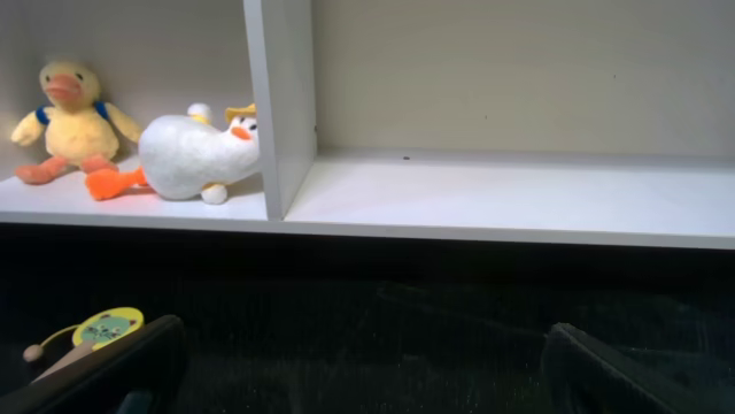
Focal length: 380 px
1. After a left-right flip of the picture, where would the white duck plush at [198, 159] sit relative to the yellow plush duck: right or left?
Left.
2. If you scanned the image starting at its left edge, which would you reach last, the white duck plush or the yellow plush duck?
The white duck plush.
